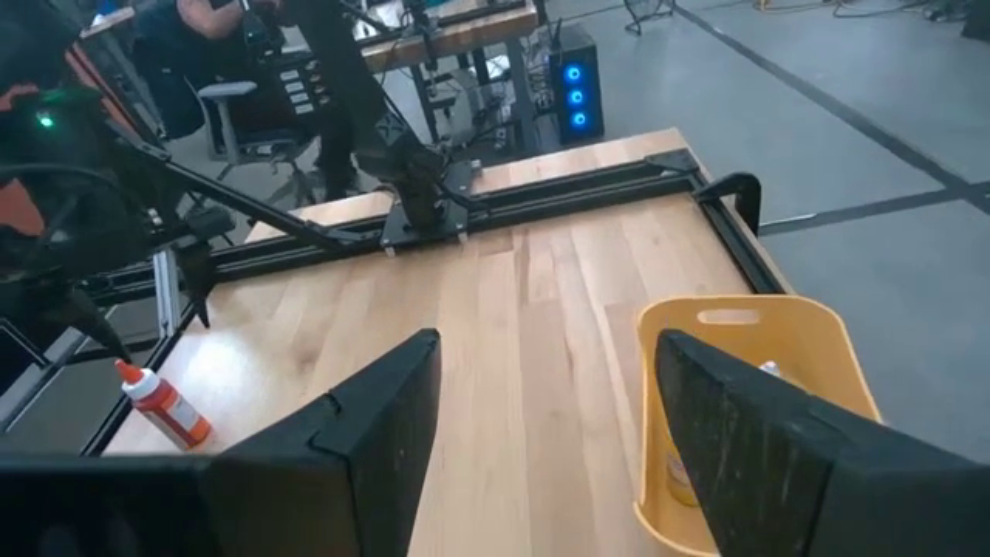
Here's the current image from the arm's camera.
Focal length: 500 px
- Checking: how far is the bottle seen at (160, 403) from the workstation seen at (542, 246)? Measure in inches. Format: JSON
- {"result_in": 18.0}
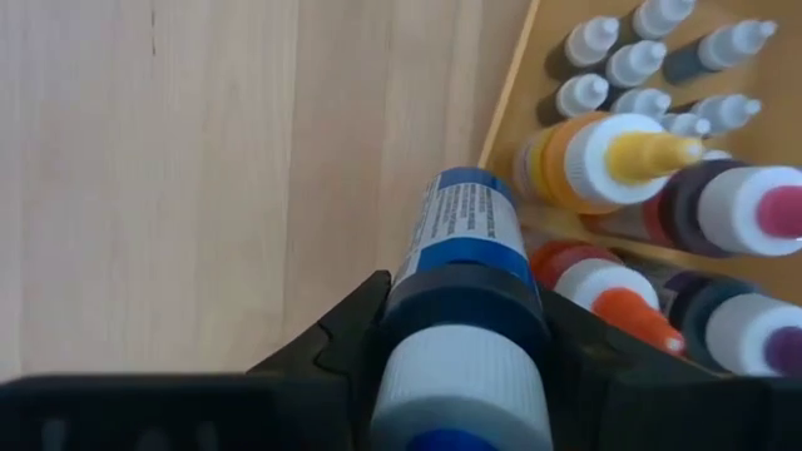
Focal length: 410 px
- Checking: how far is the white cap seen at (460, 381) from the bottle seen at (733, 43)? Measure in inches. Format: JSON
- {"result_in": 8.2}
